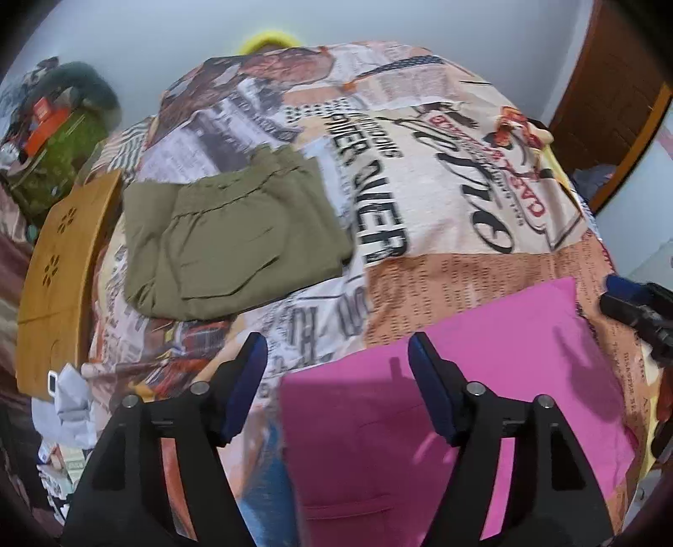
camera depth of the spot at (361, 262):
215 millimeters
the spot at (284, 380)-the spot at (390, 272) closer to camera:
the spot at (284, 380)
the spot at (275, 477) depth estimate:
127 millimeters
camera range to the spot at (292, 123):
396 millimeters
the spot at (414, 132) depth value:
295 millimeters
